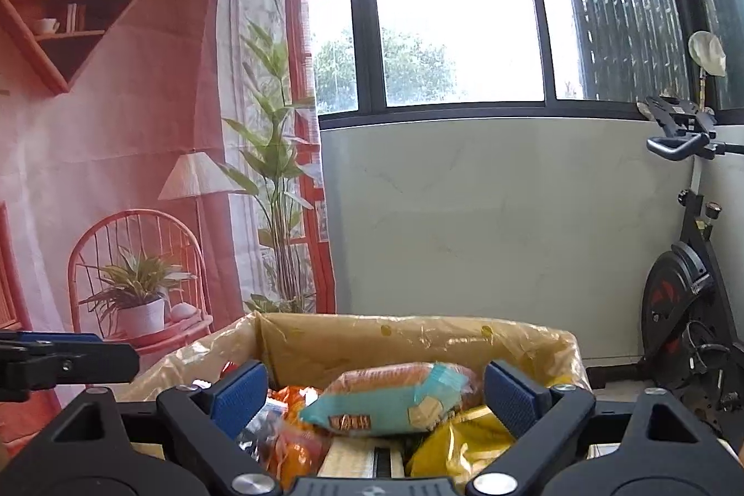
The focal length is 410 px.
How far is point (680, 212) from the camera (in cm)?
128.0
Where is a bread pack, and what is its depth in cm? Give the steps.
Location: (399, 398)
Endpoints: (386, 365), (394, 436)
Size in pixels = sqrt((394 - 386)**2 + (436 - 365)**2) = 71 px
Physical size ~ 4.7 cm
Depth = focal length * physical size / size in pixels = 410 * 4.7 / 71 = 27.1 cm
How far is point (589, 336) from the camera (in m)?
1.52
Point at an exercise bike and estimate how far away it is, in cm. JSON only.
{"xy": [691, 296], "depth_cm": 92.4}
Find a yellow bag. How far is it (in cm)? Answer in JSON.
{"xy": [460, 442], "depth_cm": 20.1}
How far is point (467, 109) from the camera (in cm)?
152.9
